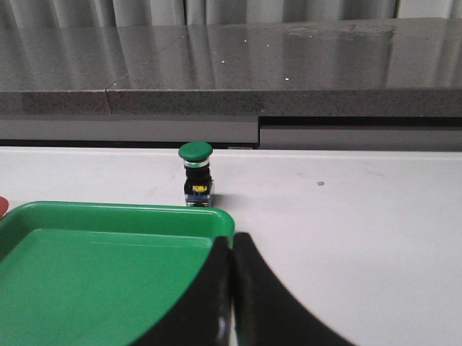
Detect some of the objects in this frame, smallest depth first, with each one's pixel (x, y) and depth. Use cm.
green plastic tray: [71, 273]; 34.4 cm
black and green bottle: [198, 188]; 40.1 cm

